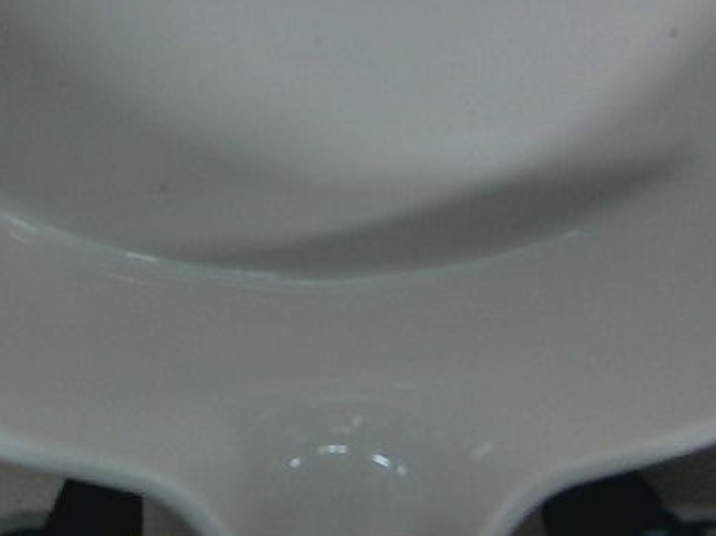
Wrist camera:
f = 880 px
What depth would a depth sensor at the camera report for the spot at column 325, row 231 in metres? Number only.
0.171
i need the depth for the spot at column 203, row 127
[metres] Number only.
0.163
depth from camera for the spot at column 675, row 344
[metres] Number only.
0.152
